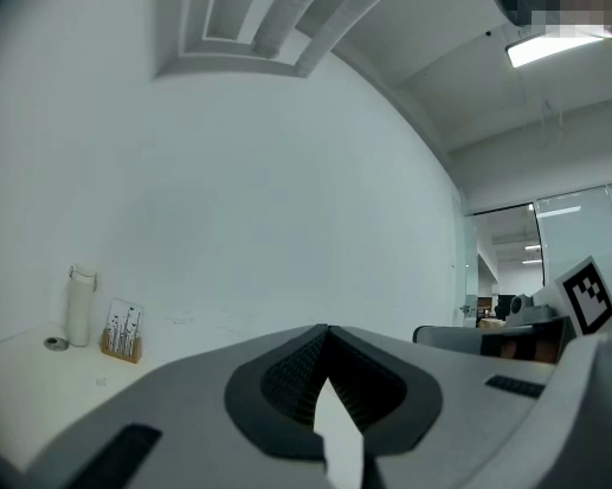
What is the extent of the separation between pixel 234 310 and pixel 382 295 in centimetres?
65.4

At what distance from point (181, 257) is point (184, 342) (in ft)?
0.755

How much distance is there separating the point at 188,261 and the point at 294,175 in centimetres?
44.0

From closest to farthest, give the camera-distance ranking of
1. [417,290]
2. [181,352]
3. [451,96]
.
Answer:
[181,352], [417,290], [451,96]

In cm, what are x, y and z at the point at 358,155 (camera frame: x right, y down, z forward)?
(25.6, -45.2, 82.0)

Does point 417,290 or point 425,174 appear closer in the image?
point 417,290

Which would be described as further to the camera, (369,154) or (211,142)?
(369,154)

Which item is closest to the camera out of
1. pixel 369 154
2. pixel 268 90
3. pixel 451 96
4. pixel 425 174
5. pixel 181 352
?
pixel 181 352

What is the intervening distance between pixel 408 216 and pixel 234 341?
1098 mm

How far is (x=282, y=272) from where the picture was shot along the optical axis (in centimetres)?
57.1

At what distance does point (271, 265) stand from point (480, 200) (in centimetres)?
297.1

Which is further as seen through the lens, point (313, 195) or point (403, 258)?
point (403, 258)

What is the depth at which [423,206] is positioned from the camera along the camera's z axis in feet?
3.680

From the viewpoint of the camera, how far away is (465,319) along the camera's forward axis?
1.303 metres

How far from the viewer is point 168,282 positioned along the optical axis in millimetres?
414

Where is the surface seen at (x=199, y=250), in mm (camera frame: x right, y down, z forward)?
(-293, 17, 462)

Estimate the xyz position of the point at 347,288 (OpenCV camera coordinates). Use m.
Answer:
(0.164, 0.177, 0.692)

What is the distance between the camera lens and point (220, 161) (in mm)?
507

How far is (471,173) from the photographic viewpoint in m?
1.926

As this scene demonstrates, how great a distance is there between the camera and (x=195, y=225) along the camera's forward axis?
1.518 ft

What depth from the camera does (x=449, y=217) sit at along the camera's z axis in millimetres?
1424

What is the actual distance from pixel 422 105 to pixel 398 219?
212.5cm

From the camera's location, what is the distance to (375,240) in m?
0.809
